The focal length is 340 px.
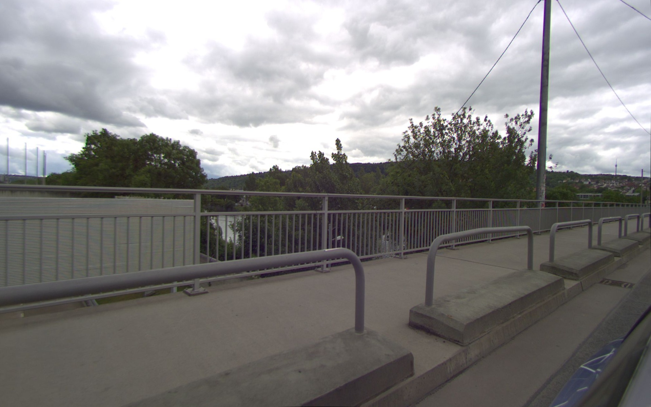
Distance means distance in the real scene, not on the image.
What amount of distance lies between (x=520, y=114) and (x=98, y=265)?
22.6 m

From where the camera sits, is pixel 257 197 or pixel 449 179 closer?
pixel 449 179

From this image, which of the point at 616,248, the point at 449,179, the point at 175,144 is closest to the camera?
the point at 616,248

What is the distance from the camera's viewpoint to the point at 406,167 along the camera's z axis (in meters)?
19.7

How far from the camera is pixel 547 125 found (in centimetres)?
1461

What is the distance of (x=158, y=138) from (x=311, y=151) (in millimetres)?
27715

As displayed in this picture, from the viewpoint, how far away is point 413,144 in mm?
16740

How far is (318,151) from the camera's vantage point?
2113cm

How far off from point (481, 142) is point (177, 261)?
17091 millimetres

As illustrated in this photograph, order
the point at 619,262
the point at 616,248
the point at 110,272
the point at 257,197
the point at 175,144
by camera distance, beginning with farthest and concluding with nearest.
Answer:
the point at 175,144, the point at 257,197, the point at 110,272, the point at 616,248, the point at 619,262

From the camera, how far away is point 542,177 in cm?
1470

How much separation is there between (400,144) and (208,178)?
3566 cm

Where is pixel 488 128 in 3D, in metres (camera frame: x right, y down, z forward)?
(8.52, -3.48, 17.11)

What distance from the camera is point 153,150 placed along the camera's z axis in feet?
133

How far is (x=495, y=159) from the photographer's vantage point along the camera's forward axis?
14.7 metres

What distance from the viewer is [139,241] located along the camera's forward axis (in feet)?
58.6

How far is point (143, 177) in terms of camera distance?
36481 mm

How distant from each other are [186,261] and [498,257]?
16.9 meters

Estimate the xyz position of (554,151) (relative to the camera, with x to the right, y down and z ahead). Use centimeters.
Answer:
(1178, -232, 1698)

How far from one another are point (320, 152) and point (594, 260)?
52.3 ft

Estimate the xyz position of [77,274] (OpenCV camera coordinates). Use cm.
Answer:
(-1168, 344, 1613)
